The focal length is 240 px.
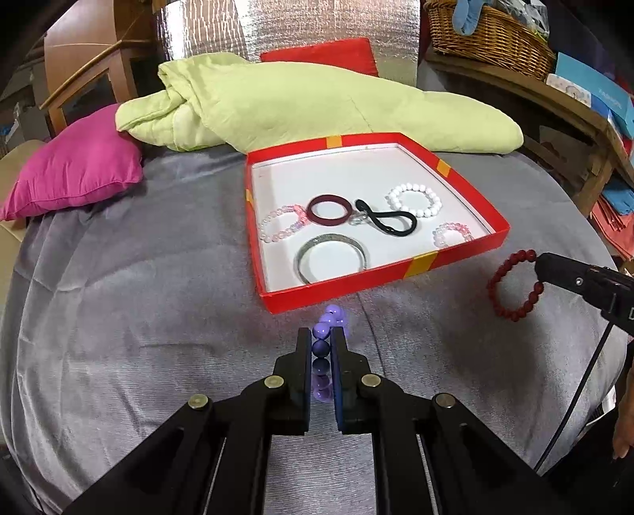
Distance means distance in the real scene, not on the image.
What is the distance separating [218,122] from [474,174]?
0.431 meters

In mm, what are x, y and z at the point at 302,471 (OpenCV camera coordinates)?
(-9, 129, 118)

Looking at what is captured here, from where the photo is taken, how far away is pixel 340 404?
2.88 inches

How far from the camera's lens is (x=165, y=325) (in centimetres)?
18.8

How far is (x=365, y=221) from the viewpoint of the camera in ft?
0.826

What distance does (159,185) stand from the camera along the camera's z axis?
1.266ft

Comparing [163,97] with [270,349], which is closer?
[270,349]

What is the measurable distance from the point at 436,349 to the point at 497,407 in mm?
74

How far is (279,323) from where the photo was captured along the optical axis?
0.613ft

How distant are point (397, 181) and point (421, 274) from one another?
0.510 feet

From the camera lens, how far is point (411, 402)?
0.069 meters

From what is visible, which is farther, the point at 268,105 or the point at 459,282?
the point at 268,105

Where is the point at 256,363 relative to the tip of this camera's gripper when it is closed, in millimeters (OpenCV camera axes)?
(-44, 32, 35)

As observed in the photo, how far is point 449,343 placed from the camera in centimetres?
16.4

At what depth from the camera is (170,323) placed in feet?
0.620

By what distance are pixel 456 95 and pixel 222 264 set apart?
63.8 centimetres

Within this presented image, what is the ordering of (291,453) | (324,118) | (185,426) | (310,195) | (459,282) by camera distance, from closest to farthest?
(185,426) → (291,453) → (459,282) → (310,195) → (324,118)

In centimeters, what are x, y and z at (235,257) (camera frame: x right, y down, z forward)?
(-8.1, -1.4, 23.5)

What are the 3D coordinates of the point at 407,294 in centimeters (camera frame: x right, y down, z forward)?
(7.7, 1.9, 19.6)

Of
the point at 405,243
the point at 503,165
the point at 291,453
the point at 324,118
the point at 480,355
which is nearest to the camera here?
the point at 291,453

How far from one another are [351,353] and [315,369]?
0.100 feet

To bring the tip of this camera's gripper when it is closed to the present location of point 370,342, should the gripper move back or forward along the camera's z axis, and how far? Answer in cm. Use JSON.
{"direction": "forward", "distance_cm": 4.2}

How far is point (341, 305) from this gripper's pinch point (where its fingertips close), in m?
0.067

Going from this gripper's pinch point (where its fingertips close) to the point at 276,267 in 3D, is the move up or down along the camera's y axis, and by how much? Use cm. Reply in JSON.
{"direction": "up", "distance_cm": 3.8}

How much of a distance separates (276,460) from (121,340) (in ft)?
0.608

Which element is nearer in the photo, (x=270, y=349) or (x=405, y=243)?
(x=270, y=349)

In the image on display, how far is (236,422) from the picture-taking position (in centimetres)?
5.9
